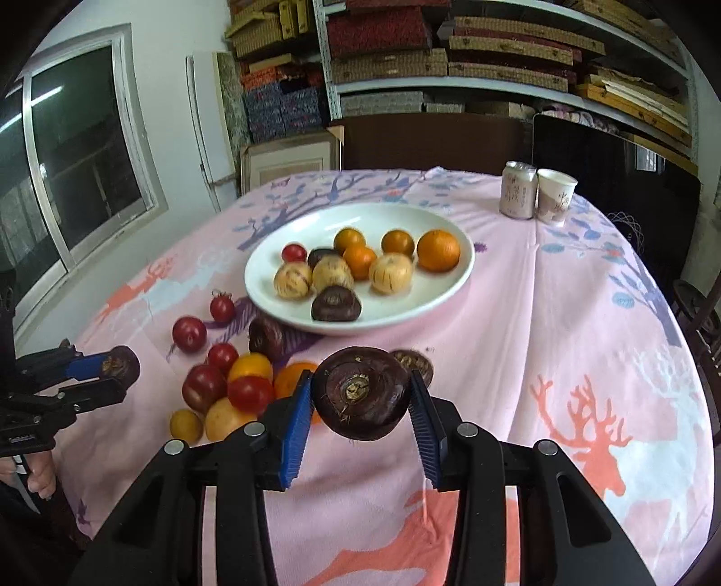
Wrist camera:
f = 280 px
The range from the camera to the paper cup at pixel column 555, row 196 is 340 mm.
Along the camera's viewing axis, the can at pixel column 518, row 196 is 379 mm out.
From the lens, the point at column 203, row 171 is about 1220 mm away.
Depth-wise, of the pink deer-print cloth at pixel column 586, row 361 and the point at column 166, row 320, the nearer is the pink deer-print cloth at pixel column 586, row 361.
